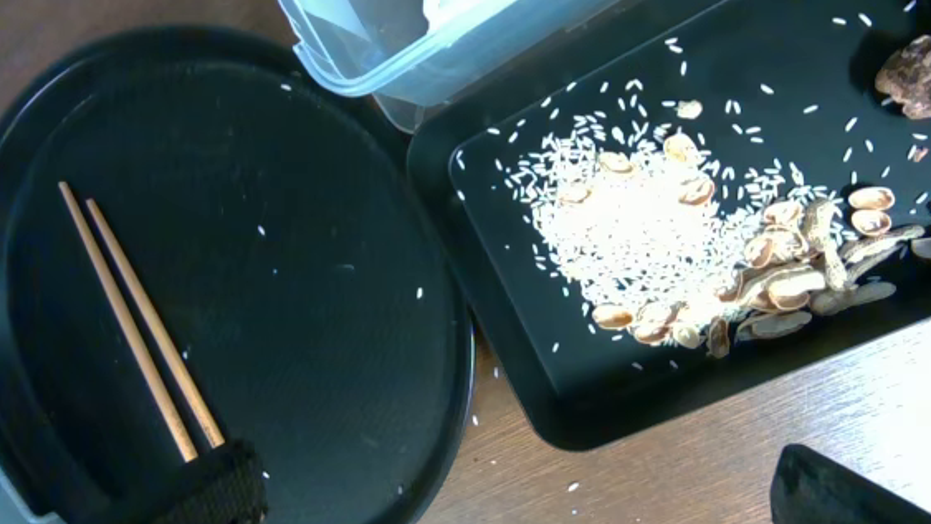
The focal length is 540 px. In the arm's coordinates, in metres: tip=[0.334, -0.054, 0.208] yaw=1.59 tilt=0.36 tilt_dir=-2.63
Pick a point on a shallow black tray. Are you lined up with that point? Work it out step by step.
Shallow black tray: at (536, 390)
Where the gripper would land: (583, 294)
Error right in the picture ≈ -0.025 m
Error up in the picture ≈ -0.054 m
Picture right, in the arm's axes = (cos(yaw), sin(yaw)) = (cos(1.59), sin(1.59)) = (-0.019, 1.000)
Picture up, in the arm's axes = (-sin(yaw), cos(yaw)) = (-1.000, -0.019)
Move = error right × picture right + error up × picture up = -0.025 × (-0.019, 1.000) + (-0.054) × (-1.000, -0.019) = (0.054, -0.024) m
Target = tip + move = (0.334, -0.054) + (0.054, -0.024) = (0.388, -0.078) m
Distance to move = √(0.054² + (-0.024)²) = 0.059 m
Lined up (within 0.02 m)? 0.059 ≥ 0.02, so no
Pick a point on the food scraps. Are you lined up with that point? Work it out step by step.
Food scraps: at (652, 233)
Where the gripper would land: (583, 294)
Error right in the picture ≈ 0.037 m
Error up in the picture ≈ 0.034 m
Picture right, in the arm's axes = (cos(yaw), sin(yaw)) = (cos(1.59), sin(1.59)) = (-0.019, 1.000)
Picture up, in the arm's axes = (-sin(yaw), cos(yaw)) = (-1.000, -0.019)
Move = error right × picture right + error up × picture up = 0.037 × (-0.019, 1.000) + 0.034 × (-1.000, -0.019) = (-0.035, 0.036) m
Target = tip + move = (0.334, -0.054) + (-0.035, 0.036) = (0.299, -0.018) m
Distance to move = √((-0.035)² + 0.036²) = 0.050 m
Lined up (within 0.02 m)? 0.050 ≥ 0.02, so no
